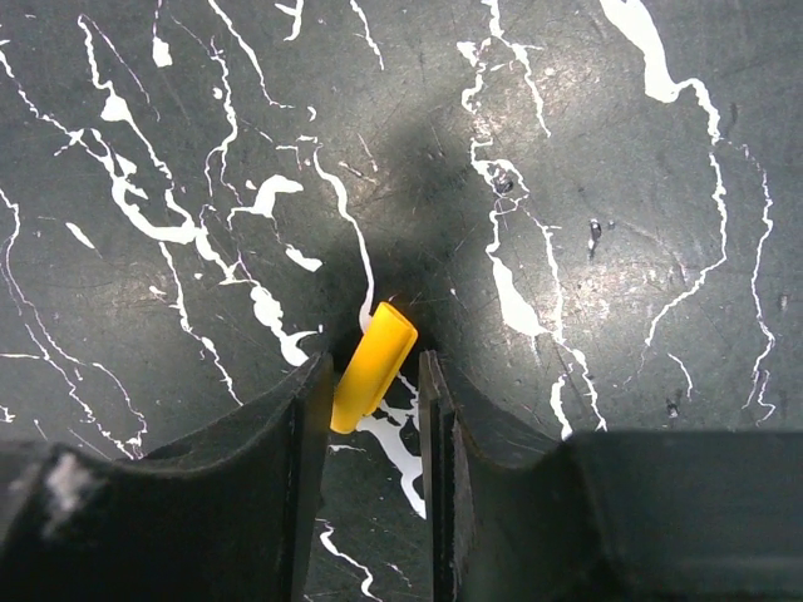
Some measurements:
<question>Need depth of the yellow-capped pen from the camera.</question>
<answer>144 millimetres, roughly.</answer>
<question>Determine the physical width of the yellow-capped pen.</question>
<answer>14 millimetres</answer>
